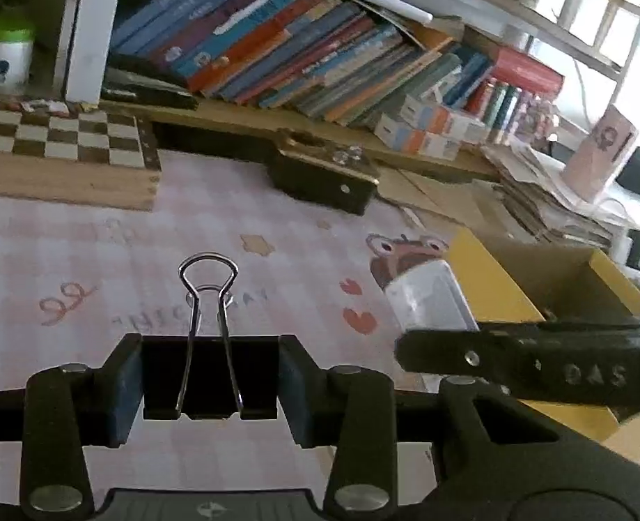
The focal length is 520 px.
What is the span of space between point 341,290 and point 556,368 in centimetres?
35.2

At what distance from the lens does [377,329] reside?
0.47m

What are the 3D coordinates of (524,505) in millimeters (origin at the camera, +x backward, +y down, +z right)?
(-61, 33, 29)

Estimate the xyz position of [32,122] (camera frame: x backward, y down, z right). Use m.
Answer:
(-0.445, -0.136, -0.281)

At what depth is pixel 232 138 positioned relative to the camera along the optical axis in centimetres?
66.3

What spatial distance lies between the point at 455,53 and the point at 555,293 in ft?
1.59

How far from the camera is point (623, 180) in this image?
1314 mm

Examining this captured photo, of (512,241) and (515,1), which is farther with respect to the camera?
(515,1)

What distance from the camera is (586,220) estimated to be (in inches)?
30.45

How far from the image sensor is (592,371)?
14.5cm

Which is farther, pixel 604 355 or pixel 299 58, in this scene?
pixel 299 58

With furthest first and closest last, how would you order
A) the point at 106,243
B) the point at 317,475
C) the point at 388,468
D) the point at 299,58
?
the point at 299,58 → the point at 106,243 → the point at 317,475 → the point at 388,468

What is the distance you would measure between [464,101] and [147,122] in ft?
1.83

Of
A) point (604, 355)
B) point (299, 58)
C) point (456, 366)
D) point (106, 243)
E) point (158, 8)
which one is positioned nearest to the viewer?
point (604, 355)

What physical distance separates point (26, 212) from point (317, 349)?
282 millimetres

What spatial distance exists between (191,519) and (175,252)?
1.343ft

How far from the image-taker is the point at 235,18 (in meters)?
0.62

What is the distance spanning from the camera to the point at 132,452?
280mm

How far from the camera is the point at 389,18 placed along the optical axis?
70.6cm

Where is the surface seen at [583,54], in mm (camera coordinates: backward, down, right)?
(-835, -362, 516)

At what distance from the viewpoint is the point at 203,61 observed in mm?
639

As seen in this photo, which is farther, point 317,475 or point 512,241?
point 512,241

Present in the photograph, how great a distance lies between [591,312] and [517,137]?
0.46 m
